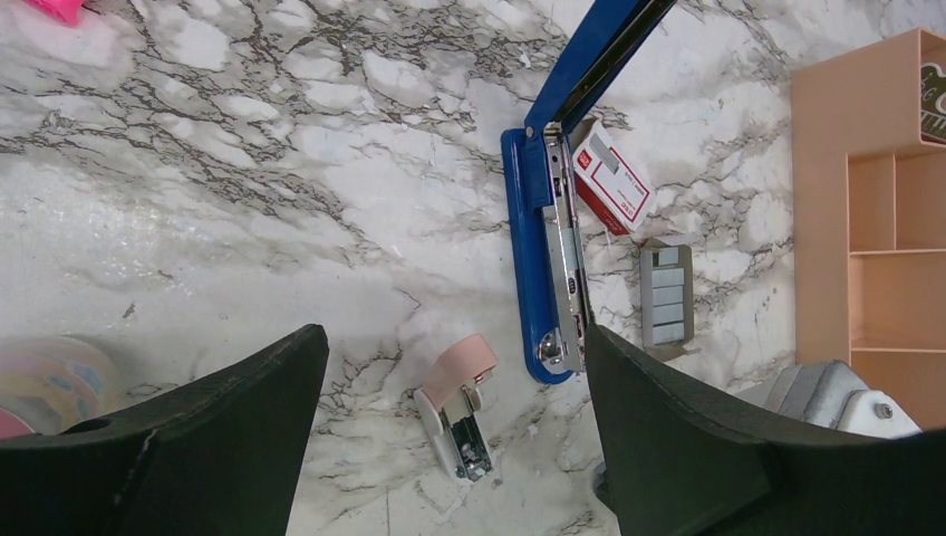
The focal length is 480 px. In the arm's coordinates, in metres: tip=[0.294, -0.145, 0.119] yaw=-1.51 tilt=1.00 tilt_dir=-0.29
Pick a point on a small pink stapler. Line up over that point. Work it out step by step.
Small pink stapler: pixel (447, 395)
Going straight down, the gripper lands at: (359, 317)
Error right in the image ≈ 0.026 m
Error up in the image ≈ -0.033 m
Image right, in the arm's axes = (cos(yaw), sin(yaw)) = (cos(-1.51), sin(-1.51)) = (0.061, -0.998)
Image up, in the arm's axes = (-sin(yaw), cos(yaw)) = (0.998, 0.061)
Move = error right × image right + error up × image up = 0.026 × (0.061, -0.998) + (-0.033) × (0.998, 0.061) = (-0.031, -0.028) m
Goal = tip + move = (0.294, -0.145) + (-0.031, -0.028) = (0.263, -0.173) m
Length of the move = √((-0.031)² + (-0.028)²) = 0.042 m
Already lined up (within 0.02 m)? 0.042 ≥ 0.02, so no
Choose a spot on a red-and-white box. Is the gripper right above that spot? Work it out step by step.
Red-and-white box: pixel (619, 194)
Going straight down, the gripper lands at: (359, 317)
Error right in the image ≈ 0.158 m
Error up in the image ≈ 0.075 m
Image right, in the arm's axes = (cos(yaw), sin(yaw)) = (cos(-1.51), sin(-1.51)) = (0.061, -0.998)
Image up, in the arm's axes = (-sin(yaw), cos(yaw)) = (0.998, 0.061)
Move = error right × image right + error up × image up = 0.158 × (0.061, -0.998) + 0.075 × (0.998, 0.061) = (0.084, -0.153) m
Goal = tip + move = (0.294, -0.145) + (0.084, -0.153) = (0.378, -0.298) m
Length of the move = √(0.084² + (-0.153)²) = 0.175 m
Lined up (within 0.02 m)? 0.175 ≥ 0.02, so no
